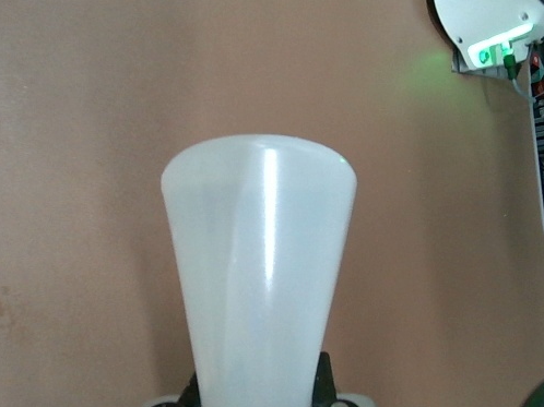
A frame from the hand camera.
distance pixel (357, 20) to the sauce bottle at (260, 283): 430 millimetres.
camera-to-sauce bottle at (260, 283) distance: 120 millimetres.
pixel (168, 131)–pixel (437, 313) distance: 376 millimetres.
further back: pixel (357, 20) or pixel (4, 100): Pixel (357, 20).
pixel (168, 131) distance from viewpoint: 347 millimetres.
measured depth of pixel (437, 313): 500 millimetres.
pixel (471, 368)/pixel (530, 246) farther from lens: Pixel (530, 246).
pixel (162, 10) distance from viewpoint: 353 millimetres.
